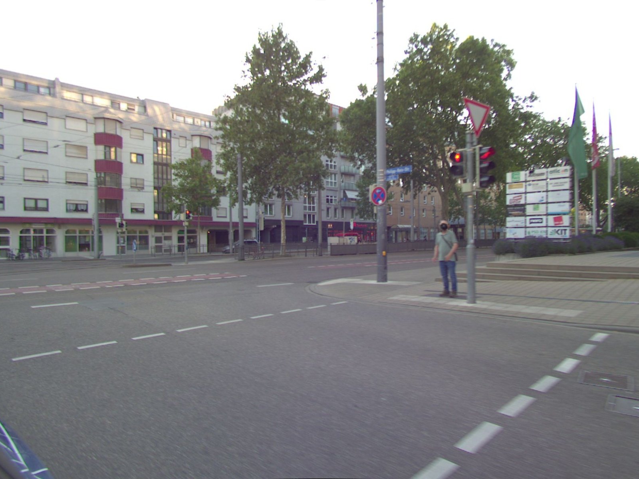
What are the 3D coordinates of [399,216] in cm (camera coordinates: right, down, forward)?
(1584, -447, 7859)

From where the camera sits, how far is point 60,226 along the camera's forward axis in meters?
40.3

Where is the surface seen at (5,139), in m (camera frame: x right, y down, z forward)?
(-29.24, -9.10, 37.43)

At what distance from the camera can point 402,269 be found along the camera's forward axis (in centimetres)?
1995

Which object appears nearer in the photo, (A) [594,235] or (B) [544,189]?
(B) [544,189]

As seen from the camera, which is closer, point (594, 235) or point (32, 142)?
point (594, 235)

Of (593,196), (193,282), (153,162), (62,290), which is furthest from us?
(153,162)

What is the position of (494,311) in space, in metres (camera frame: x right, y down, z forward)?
(3.24, 1.31, 7.36)

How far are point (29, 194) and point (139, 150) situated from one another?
11.6 m

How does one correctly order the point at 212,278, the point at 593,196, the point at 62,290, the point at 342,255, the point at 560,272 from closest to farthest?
the point at 560,272, the point at 62,290, the point at 212,278, the point at 593,196, the point at 342,255

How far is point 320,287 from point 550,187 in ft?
36.2

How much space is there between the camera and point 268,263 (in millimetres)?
24532

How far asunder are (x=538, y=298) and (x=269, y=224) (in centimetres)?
5056

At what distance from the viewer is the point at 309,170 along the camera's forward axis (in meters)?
24.5

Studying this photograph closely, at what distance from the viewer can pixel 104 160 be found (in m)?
42.4

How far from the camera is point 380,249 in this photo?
3448cm

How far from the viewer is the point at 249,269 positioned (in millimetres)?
19672

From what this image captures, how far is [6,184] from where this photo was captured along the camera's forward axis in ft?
123

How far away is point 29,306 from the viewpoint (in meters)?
9.38

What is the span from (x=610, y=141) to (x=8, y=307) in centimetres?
3184

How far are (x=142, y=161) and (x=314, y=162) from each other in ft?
98.2

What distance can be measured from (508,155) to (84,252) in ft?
148

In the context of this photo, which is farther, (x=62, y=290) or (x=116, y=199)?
(x=116, y=199)
